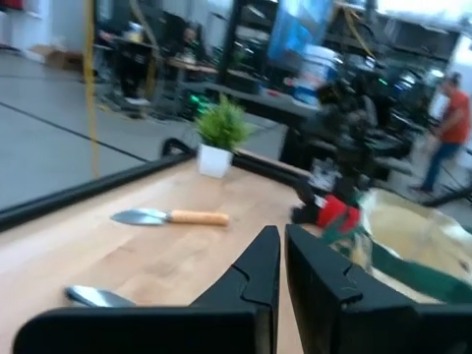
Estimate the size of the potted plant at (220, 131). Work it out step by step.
True span ≈ 15.6 cm
Edges: (198, 168), (236, 105)
Span in pixels = √((236 − 198)² + (168 − 105)²) = 74 px
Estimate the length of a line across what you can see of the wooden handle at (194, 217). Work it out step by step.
True span ≈ 9.1 cm
Edges: (170, 216), (228, 220)
Span in pixels = √((228 − 170)² + (220 − 216)²) = 58 px
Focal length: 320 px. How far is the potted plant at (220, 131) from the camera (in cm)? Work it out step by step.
Distance = focal length × true span ÷ span in pixels = 320 × 15.6 ÷ 74 = 67.5 cm
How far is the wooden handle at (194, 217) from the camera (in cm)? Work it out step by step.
Distance = focal length × true span ÷ span in pixels = 320 × 9.1 ÷ 58 = 50.2 cm
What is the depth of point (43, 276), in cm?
31.9
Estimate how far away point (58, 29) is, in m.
5.152
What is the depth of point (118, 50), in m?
4.382
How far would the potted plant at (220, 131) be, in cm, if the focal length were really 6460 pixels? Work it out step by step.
Distance = focal length × true span ÷ span in pixels = 6460 × 15.6 ÷ 74 = 1361.8 cm
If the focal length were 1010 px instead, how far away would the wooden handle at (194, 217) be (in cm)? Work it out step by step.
Distance = focal length × true span ÷ span in pixels = 1010 × 9.1 ÷ 58 = 158.5 cm
